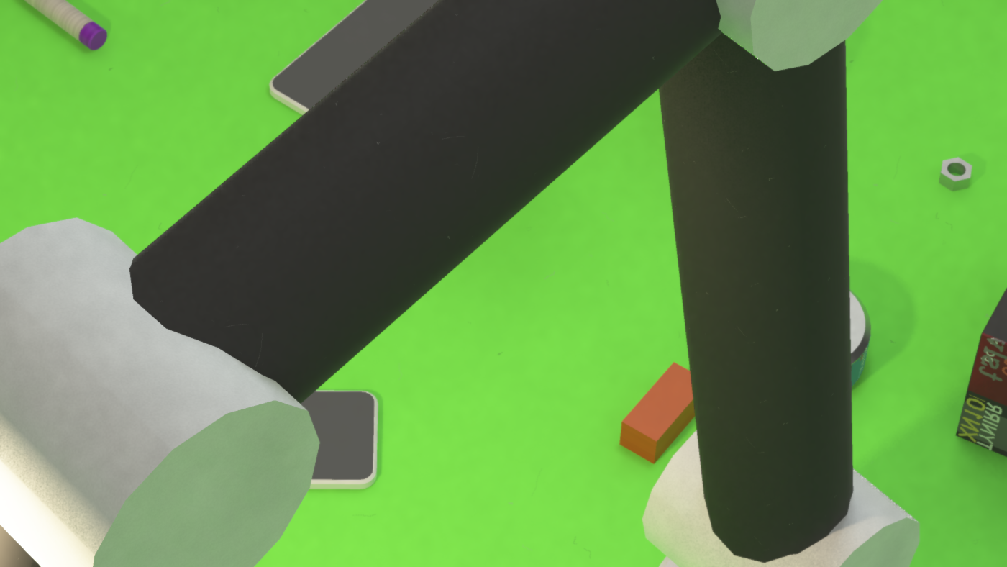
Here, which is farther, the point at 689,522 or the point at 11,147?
the point at 11,147

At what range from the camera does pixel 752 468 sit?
1.38 meters

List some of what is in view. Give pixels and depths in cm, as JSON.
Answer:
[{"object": "nut", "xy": [955, 168], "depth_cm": 184.3}]

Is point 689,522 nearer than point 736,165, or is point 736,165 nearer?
point 736,165

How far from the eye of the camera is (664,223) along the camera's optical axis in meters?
1.81

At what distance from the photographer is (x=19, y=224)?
1.79 m

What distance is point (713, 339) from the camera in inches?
50.94

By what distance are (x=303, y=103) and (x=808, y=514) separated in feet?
1.87

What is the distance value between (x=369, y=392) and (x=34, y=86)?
0.35 meters

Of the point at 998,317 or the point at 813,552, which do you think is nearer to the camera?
the point at 813,552

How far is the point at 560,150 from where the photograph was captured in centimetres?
101.7

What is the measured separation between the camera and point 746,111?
3.711ft

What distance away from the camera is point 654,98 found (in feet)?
6.17

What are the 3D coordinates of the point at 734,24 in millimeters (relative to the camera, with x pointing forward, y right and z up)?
(1036, 85, 96)

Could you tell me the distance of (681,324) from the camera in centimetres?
175.5

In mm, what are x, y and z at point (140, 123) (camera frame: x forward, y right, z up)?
(1853, -240, 106)

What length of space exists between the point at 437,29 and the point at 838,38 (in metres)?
0.17

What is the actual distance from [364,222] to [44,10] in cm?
97.5
